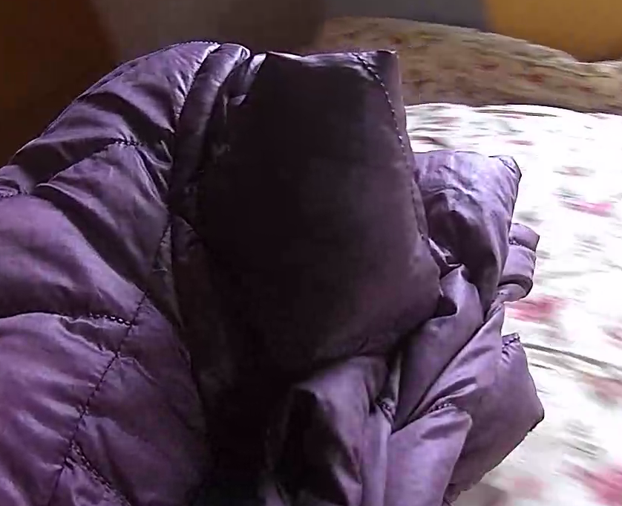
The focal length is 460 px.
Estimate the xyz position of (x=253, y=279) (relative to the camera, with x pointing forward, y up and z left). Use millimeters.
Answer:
(99, -6, 13)

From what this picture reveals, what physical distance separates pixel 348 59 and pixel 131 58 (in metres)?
1.822

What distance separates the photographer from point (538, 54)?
30.17 inches

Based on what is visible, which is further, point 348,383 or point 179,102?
point 179,102

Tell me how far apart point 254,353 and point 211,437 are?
0.023 metres

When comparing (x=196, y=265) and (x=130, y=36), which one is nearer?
(x=196, y=265)

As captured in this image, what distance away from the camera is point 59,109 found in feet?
4.583

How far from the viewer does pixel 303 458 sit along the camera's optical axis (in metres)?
0.080

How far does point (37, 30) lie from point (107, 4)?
1.029ft

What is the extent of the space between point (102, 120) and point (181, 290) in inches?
2.42

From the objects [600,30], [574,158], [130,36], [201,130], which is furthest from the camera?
[130,36]

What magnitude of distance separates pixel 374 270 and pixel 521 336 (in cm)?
17.2

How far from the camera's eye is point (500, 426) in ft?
0.328

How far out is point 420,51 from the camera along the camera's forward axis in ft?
2.920

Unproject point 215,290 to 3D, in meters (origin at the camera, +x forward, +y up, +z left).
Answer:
(0.103, -0.008, 0.022)

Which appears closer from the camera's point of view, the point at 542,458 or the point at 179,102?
the point at 179,102

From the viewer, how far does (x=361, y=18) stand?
0.942 metres

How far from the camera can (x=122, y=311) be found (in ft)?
0.327

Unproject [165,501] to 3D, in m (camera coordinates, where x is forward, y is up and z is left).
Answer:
(0.085, -0.053, 0.033)

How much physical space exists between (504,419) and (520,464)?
3.61 inches

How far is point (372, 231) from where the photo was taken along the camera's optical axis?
0.300ft

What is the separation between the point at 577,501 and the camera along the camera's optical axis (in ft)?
0.469

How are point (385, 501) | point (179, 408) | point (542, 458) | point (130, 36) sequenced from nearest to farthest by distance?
1. point (385, 501)
2. point (179, 408)
3. point (542, 458)
4. point (130, 36)
